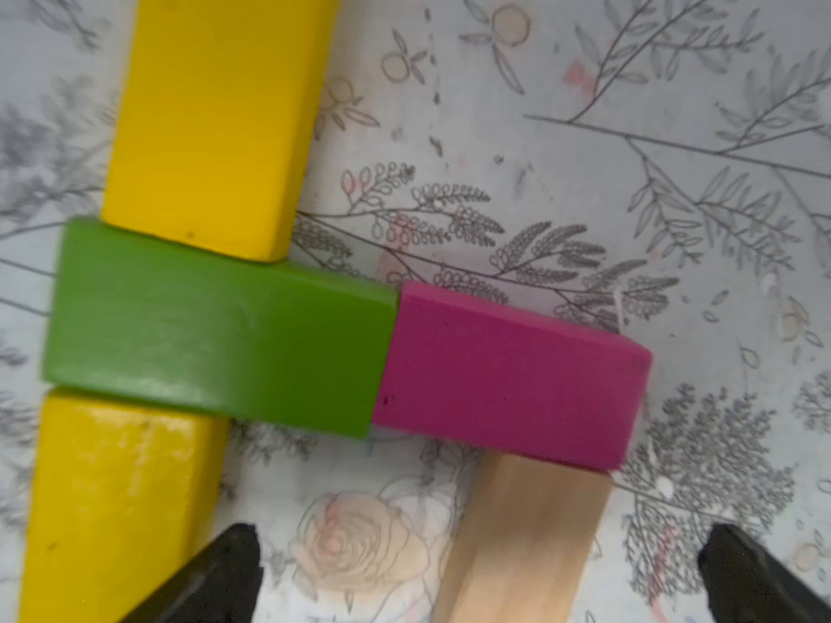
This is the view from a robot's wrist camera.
Operator: How far the fingers are from the yellow block located at <228, 68>?
Robot: Approx. 9.9 cm.
Operator: How far to the side of the end effector does the green block located at <215, 324> lie?
Robot: Left: 5.2 cm.
Operator: Find: distance between gripper tips and the magenta block located at <515, 375>.
Robot: Approx. 3.4 cm.
Operator: Aligning with the tan wood block located at <515, 574>. Lateral correction? Vertical correction?
Robot: Right: 0.8 cm, down: 2.1 cm.
